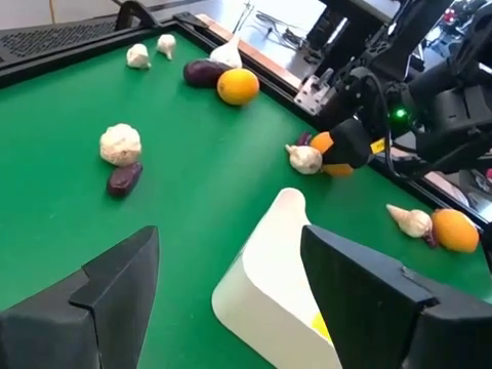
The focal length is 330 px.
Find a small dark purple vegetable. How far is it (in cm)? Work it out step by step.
Location: (125, 175)
Endpoints: (115, 196), (130, 165)
Size in the image = sqrt((130 - 115)^2 + (196 - 165)^2) = 34 px
Real size: about 3.7 cm
Depth = focal length * real size / size in the image = 330 * 3.7 / 34 = 35.9 cm
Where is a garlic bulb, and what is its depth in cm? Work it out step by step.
Location: (120, 145)
Endpoints: (120, 123), (120, 166)
Size in the image = 166 - 123 = 43 px
Real size: about 4.7 cm
Depth = focal length * real size / size in the image = 330 * 4.7 / 43 = 36.1 cm
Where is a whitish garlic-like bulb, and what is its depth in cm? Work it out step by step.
Location: (304, 155)
Endpoints: (289, 159), (321, 160)
Size in the image = sqrt((321 - 289)^2 + (160 - 159)^2) = 32 px
Real size: about 4.8 cm
Depth = focal length * real size / size in the image = 330 * 4.8 / 32 = 49.5 cm
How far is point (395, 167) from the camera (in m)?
0.624
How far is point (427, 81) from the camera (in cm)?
39.7
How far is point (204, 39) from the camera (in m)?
0.677
